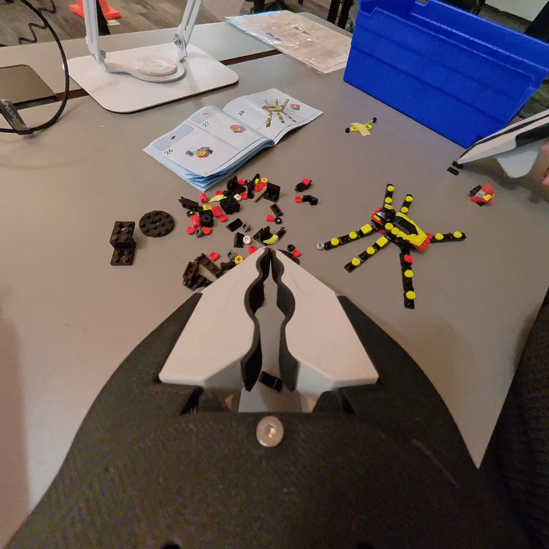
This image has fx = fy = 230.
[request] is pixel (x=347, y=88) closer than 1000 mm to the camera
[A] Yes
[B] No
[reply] [A] Yes
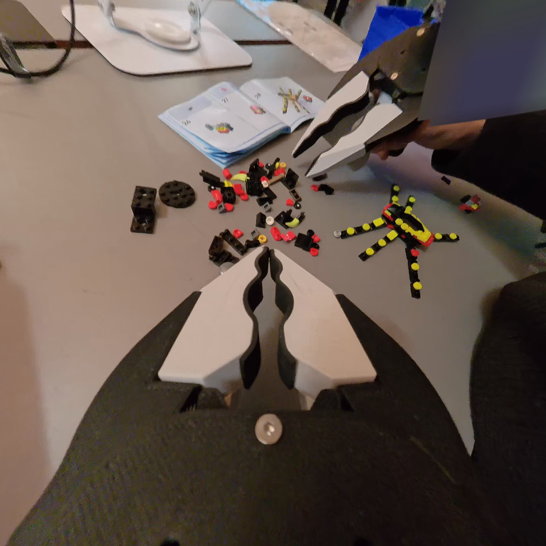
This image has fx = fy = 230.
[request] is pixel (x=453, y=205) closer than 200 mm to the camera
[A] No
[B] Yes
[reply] [A] No
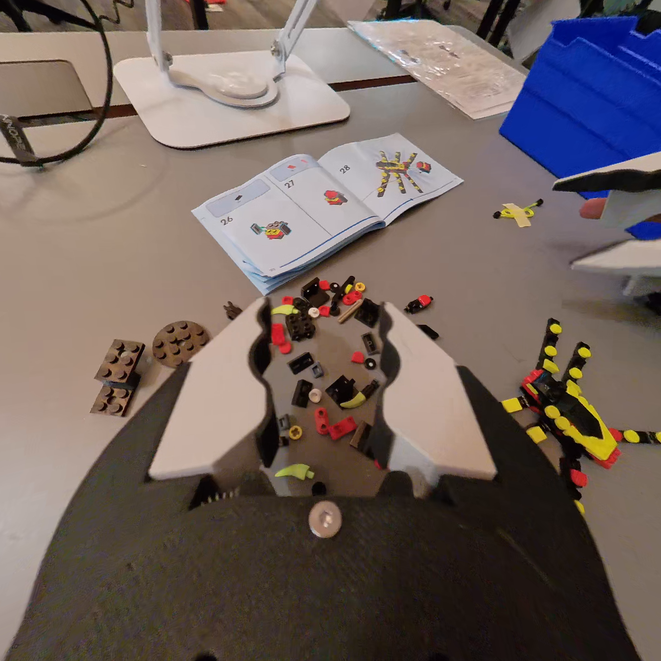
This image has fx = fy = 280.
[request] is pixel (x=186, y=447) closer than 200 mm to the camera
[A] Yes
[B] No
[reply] [A] Yes
